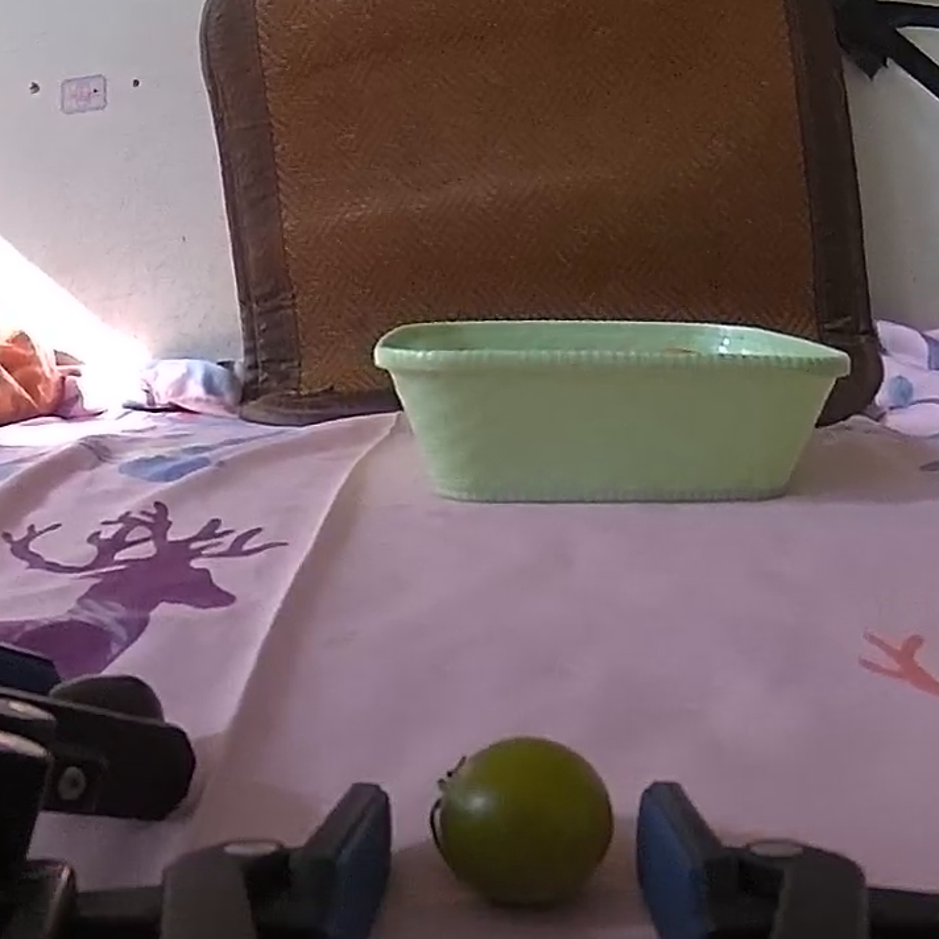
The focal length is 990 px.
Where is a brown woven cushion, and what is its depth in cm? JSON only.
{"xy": [557, 100], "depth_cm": 54.0}
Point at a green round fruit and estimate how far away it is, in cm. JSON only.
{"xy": [520, 820], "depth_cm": 13.5}
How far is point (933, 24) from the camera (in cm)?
52.2
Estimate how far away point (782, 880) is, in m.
0.092
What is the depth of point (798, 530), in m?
0.315
